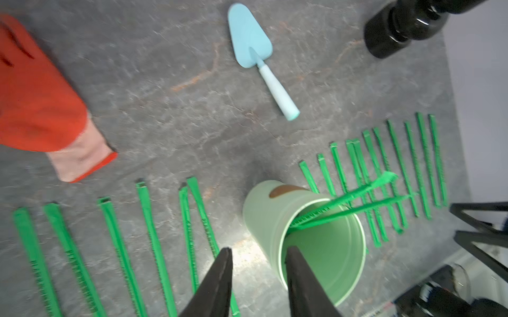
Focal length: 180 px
[request] Compared to the pale blue trowel located at <253, 49>, does the straw located at <51, 209> lie to the left or the right in this wrist-camera image?
[reply] Left.
[request] Which direction in the image should the orange glove located at <46, 122> move to be in line with the gripper? Say right or left.
[reply] Right.
[request] Does the straw located at <51, 209> need to move down or up in the image so that it reaches the pale blue trowel located at <253, 49>?
[reply] Up.
[request] Can you tell me whether moving the gripper 30 cm forward would bring its fingertips beyond the orange glove located at <46, 122>? Reply YES or NO.
[reply] YES.
